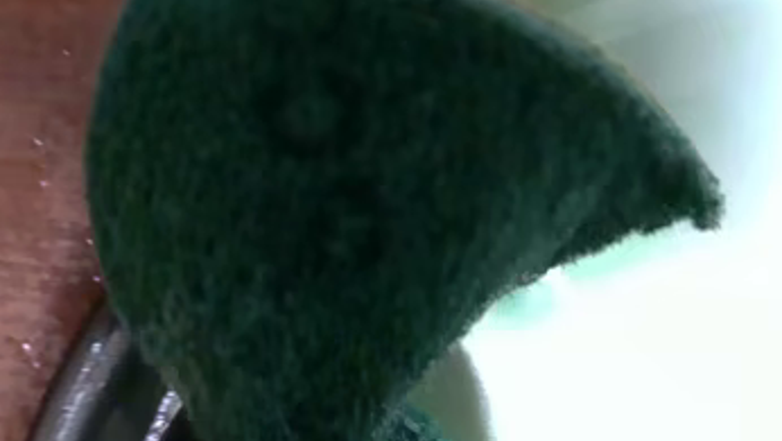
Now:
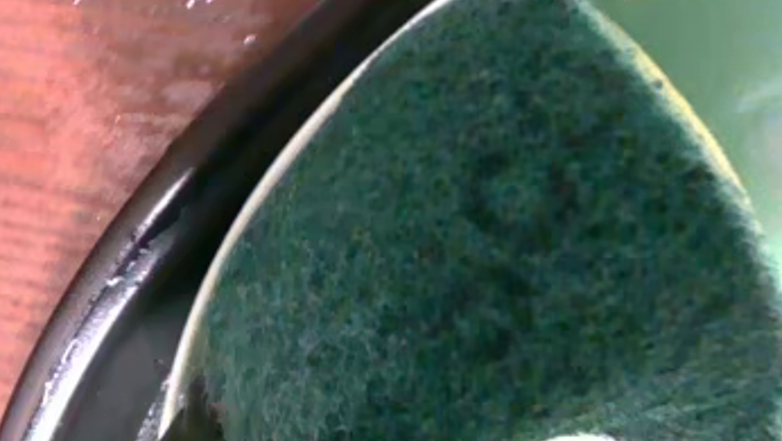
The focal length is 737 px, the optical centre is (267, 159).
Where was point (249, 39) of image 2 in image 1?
hidden
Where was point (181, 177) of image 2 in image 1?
moved
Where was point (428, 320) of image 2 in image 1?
moved
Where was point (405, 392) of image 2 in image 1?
moved
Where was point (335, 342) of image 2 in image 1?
moved
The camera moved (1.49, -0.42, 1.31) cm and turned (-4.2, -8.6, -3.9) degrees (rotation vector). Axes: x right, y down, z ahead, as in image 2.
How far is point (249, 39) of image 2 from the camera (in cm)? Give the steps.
Match in image 1: hidden, so can't triangulate
Depth ≈ 10.2 cm
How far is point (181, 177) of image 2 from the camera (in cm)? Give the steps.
Match in image 1: it moved, so can't triangulate
Depth ≈ 8.6 cm
